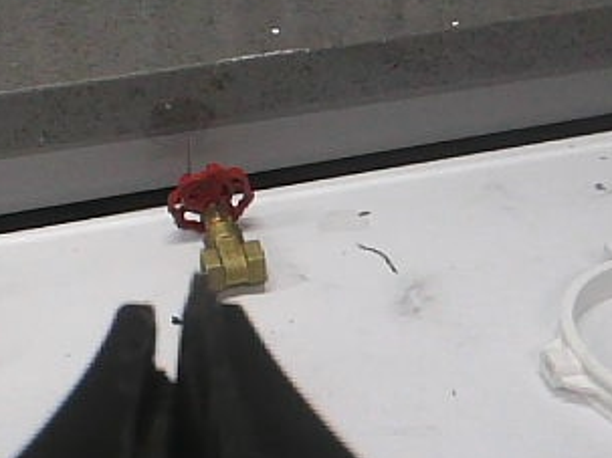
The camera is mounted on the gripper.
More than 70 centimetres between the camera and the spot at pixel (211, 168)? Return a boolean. False
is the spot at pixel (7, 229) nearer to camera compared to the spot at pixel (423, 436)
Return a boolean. False
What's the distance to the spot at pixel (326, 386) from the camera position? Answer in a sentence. The spot at pixel (326, 386) lies at roughly 49.8 centimetres from the camera.
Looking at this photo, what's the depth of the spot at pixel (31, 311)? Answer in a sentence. The photo places the spot at pixel (31, 311) at a depth of 54.0 centimetres.
